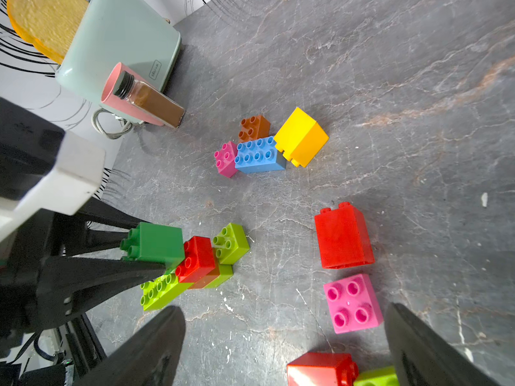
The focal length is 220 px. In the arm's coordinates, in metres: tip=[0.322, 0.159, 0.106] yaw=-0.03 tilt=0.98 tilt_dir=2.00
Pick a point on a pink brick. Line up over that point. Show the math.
Pink brick: at (353, 302)
Going straight down, the gripper lands at: (345, 303)
Offset right in the picture: about 0.005 m
Offset up in the picture: about 0.001 m
Picture right, in the arm's axes = (cos(yaw), sin(yaw)) = (cos(-0.03), sin(-0.03)) = (1.000, -0.030)
Picture up, in the arm's axes = (-sin(yaw), cos(yaw)) = (0.030, 1.000)
Move = offset right * picture right + offset up * picture up = 0.005 * (1.000, -0.030) + 0.001 * (0.030, 1.000) = (0.005, 0.001) m
Goal = tip + move = (0.322, 0.159) + (0.005, 0.001) = (0.327, 0.160) m
Distance to move = sqrt(0.005^2 + 0.001^2) = 0.005 m
Lined up to begin with (within 0.02 m)? 0.005 < 0.02, so yes
